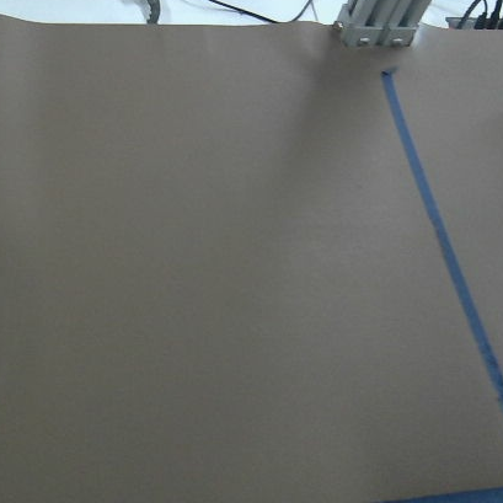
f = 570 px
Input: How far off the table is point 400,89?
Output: 0.0 cm
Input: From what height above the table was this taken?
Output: 37.2 cm
